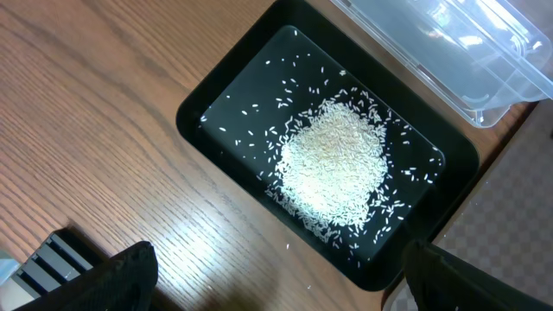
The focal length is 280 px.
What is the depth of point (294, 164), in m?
0.310
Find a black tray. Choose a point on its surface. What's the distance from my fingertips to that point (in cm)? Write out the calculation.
Where the fingertips would meet: at (276, 255), depth ≈ 9.5 cm
Black tray: at (243, 83), depth ≈ 31.4 cm
Forward = object depth - fingertip depth = 31.4 - 9.5 = 21.9 cm
Right of the fingertips ≈ -3.9 cm
Down from the fingertips ≈ -11.5 cm
Straight-line distance = √(forward² + right² + down²) = √(21.9² + (-3.9)² + (-11.5)²) = 25.0 cm
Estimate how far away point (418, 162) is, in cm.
31.8
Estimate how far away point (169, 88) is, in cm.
31.1
